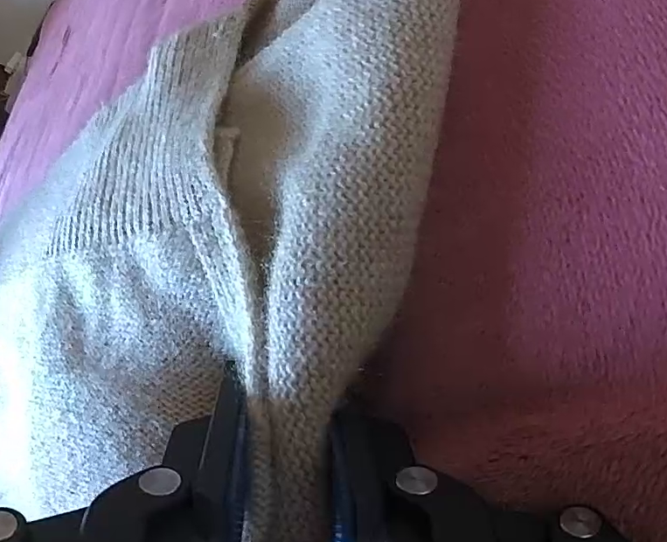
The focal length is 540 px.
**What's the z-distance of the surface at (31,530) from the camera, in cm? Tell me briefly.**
Roughly 6.8 centimetres from the viewpoint.

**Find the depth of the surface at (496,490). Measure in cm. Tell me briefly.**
I'd estimate 9.8 centimetres.

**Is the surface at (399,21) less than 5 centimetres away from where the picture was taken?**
no

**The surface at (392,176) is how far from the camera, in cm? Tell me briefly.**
Roughly 11.5 centimetres from the viewpoint.

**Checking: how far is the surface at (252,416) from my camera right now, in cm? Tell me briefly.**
10.2 centimetres.

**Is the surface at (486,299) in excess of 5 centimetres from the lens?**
yes

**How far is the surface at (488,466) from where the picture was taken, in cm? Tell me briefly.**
That's 10.2 centimetres.

